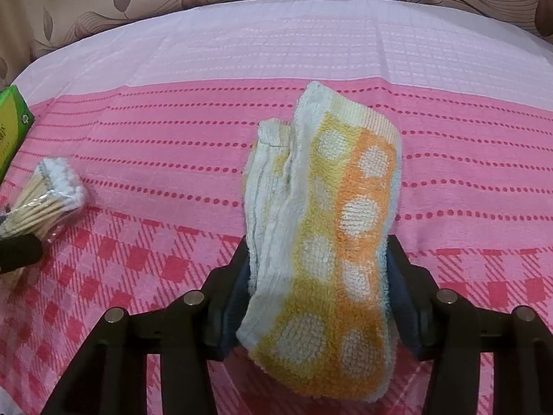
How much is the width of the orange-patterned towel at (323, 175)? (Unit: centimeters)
About 4.9 cm
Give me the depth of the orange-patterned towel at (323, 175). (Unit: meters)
About 0.104 m
